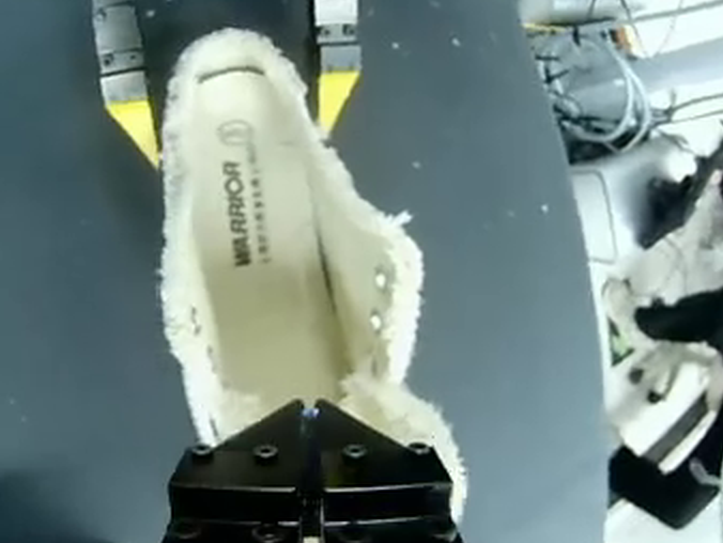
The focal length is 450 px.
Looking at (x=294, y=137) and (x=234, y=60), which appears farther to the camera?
(x=294, y=137)

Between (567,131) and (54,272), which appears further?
(567,131)

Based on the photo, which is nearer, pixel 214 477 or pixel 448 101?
pixel 214 477

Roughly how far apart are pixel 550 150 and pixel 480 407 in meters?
0.189

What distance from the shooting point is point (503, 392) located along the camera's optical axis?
31.0 centimetres

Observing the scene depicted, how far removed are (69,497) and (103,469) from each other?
0.037 m

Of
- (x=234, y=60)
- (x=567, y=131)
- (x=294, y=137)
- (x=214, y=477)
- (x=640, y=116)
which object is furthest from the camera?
(x=567, y=131)

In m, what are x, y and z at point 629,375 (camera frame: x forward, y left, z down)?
(1.422, -0.993, 0.387)

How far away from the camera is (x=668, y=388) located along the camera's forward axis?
1545 mm

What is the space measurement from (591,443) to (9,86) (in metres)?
0.519

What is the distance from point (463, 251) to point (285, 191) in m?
0.122

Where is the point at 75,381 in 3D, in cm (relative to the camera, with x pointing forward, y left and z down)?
(21.5, 16.0, 6.6)

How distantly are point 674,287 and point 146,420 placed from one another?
1.778 m

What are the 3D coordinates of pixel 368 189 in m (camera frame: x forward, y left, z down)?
(0.256, -0.005, -0.047)

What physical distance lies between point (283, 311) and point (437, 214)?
11.1 cm

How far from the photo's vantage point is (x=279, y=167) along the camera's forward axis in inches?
8.69

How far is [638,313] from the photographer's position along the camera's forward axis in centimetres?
132.3

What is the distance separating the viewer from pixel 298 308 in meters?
0.232

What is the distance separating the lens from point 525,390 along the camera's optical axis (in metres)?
0.317

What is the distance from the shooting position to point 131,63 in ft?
0.524

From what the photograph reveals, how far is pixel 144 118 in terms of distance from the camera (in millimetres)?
175

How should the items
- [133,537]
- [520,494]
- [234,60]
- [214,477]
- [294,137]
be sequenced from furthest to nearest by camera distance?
[520,494], [133,537], [294,137], [234,60], [214,477]

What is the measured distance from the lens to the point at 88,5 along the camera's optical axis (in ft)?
0.617
